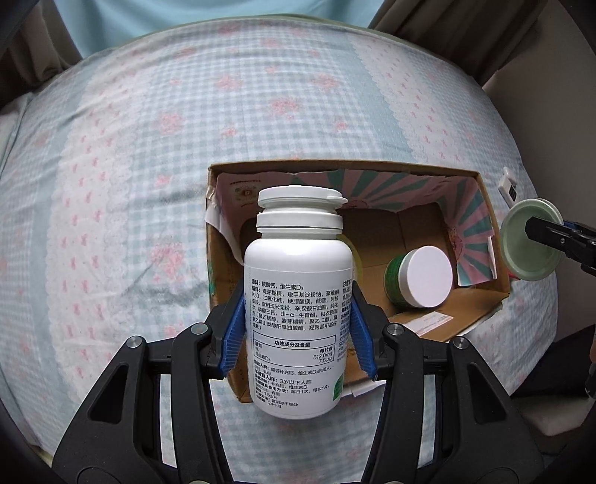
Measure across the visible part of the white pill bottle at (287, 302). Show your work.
True size ≈ 4.5 cm
Edges: (245, 302), (350, 302)
Size in pixels = 350 − 245 = 105 px
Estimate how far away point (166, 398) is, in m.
0.165
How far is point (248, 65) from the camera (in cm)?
30.9
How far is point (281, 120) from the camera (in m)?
0.284
